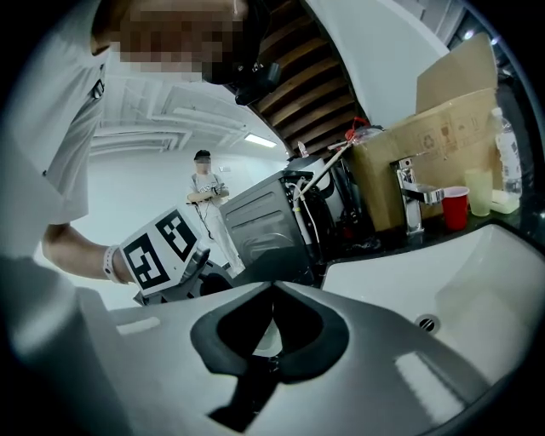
> What distance is the spot at pixel (x=354, y=278) from the camera at in inches? Answer in a sentence.
It's 8.2 inches away.
> Which one is deeper in the image, the spot at pixel (x=240, y=138) or the spot at pixel (x=283, y=142)? Answer in a sentence.
That's the spot at pixel (x=240, y=138).
> Can you tell how far the spot at pixel (x=348, y=238) is from the camera in inches? Tell me briefly.
About 13.6 inches from the camera.
> Estimate depth: the spot at pixel (x=371, y=138). (in inches) Tell me briefly.
Depth: 9.3 inches.
> distance camera the spot at pixel (x=374, y=169)
(in inches) Tell me briefly.
Looks like 10.4 inches.
> Compute the depth of the spot at pixel (x=280, y=211) in camera coordinates. (in inches) Tell me briefly.
About 23.7 inches from the camera.
